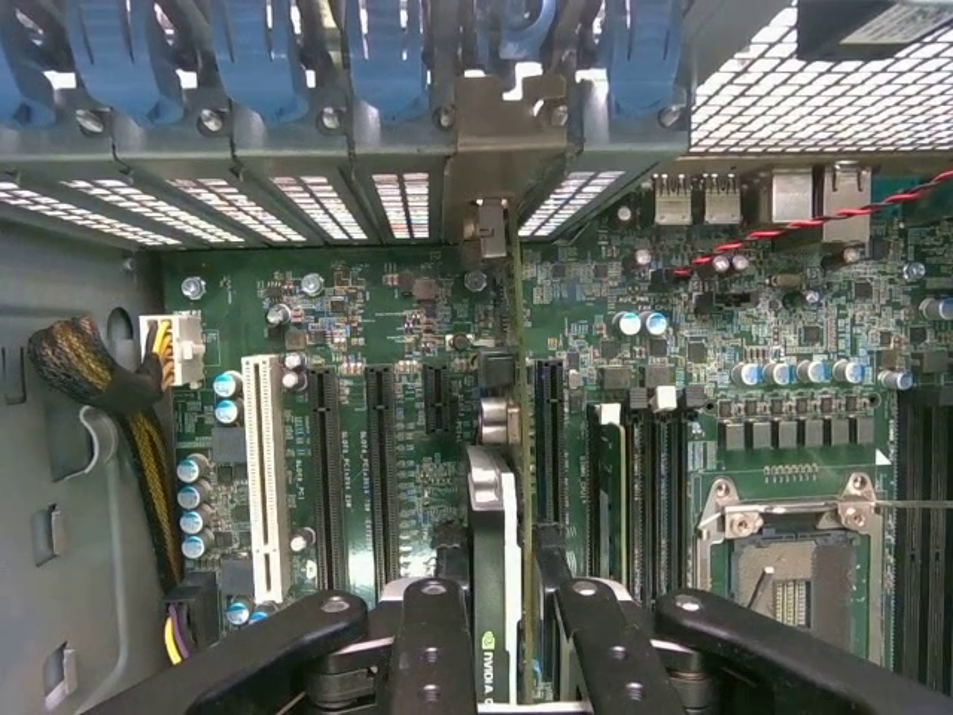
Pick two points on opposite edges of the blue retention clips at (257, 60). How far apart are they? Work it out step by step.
Real size ~ 1.2 cm
Edges: (218, 67), (298, 53)
Apparent size = sqrt((298 - 218)**2 + (67 - 53)**2) = 81 px
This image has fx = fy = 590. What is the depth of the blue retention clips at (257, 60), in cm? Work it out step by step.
Distance from the camera = focal length * real size / apparent size = 590 * 1.2 / 81 = 8.7 cm
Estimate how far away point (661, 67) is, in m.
0.094
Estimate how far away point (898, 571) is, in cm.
23.2
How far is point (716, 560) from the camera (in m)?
0.226
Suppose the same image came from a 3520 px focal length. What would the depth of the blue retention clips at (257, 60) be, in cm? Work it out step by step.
Distance from the camera = focal length * real size / apparent size = 3520 * 1.2 / 81 = 52.1 cm
